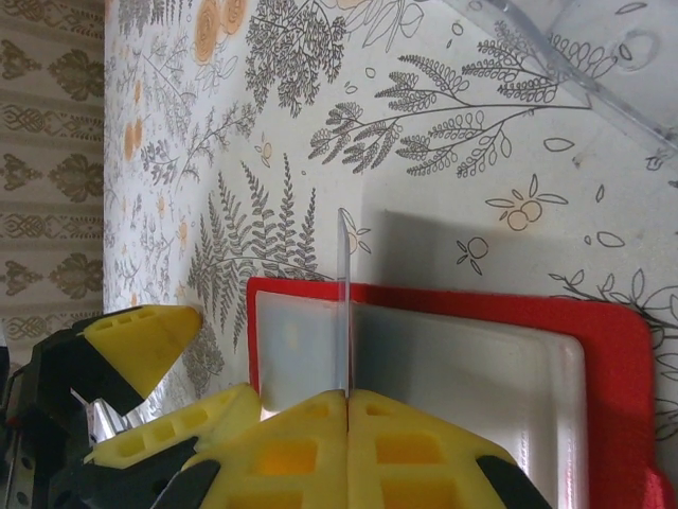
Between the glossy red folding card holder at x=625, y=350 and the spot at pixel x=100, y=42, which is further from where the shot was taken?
spot at pixel x=100, y=42
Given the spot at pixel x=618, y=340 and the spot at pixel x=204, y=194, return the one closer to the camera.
spot at pixel x=618, y=340
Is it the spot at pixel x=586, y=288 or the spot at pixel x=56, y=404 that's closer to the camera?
spot at pixel x=586, y=288
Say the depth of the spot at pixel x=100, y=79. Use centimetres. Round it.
59
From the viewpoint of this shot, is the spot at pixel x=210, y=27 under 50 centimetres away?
Yes.
